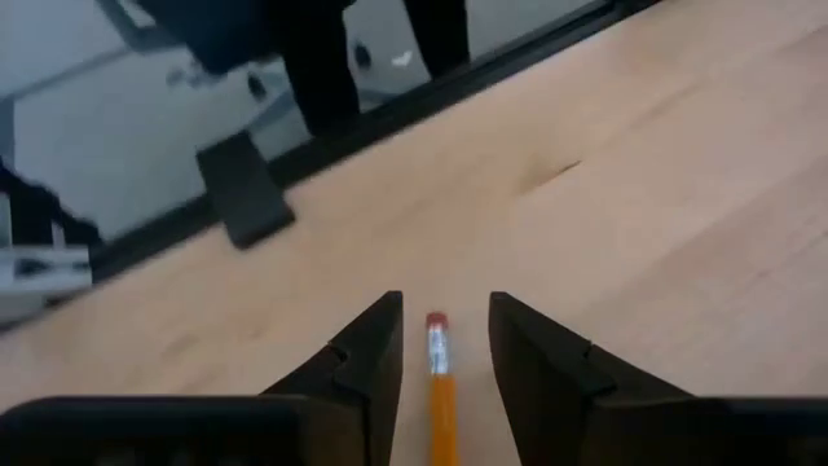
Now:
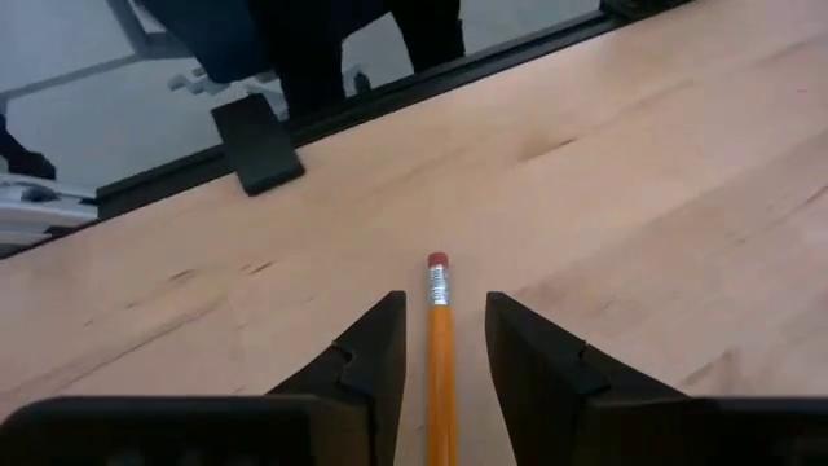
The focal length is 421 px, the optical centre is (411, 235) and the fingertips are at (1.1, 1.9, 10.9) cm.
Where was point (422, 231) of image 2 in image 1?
[419, 281]
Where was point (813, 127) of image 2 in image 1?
out of view
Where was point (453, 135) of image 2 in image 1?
[451, 162]
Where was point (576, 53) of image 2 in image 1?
[580, 53]
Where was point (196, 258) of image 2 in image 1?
[190, 324]
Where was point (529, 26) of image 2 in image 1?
[530, 19]
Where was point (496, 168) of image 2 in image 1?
[496, 200]
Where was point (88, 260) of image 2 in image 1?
[85, 333]
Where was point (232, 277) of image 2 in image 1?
[228, 344]
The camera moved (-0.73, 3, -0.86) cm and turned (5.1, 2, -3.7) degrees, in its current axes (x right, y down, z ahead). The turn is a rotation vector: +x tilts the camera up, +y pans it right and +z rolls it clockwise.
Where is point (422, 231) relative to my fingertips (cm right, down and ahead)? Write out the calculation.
In image 1: (419, 281)
Lens distortion: small
With the camera's turn undone = (419, 281) rotated by (-5.1, -2, 3.7) degrees = (400, 319)
Disparity in y = 319 - 231 = 88 px
Pixels from centre = 319 - 235 = 84 px
Depth = (focal length * move down - pixels from centre * move ahead) / disparity = (421 * 3 - 84 * (-0.86)) / 88 = (1263 - (-72.24)) / 88 = 1335.24 / 88 = 15.2 cm
Right of the camera = (x - centre x) * depth / focal length = (422 - 411) * 15.2 / 421 = 0.4 cm
Down from the camera = (y - centre y) * depth / focal length = (231 - 235) * 15.2 / 421 = -0.1 cm
Offset = (right, down, depth) - fingertips = (0.4, -0.1, 15.2) - (1.1, 1.9, 10.9) = (-0.7, -2.0, 4.3) cm
Between the fingers? no
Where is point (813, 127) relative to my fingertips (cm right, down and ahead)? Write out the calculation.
In image 1: out of view, so can't triangulate
Depth by eye: about 17.3 cm
Right of the camera: about 16.7 cm
Down from the camera: about -4.5 cm
Offset = (right, down, depth) - fingertips = (16.7, -4.5, 17.3) - (1.1, 1.9, 10.9) = (15.6, -6.4, 6.4) cm
Between the fingers? no
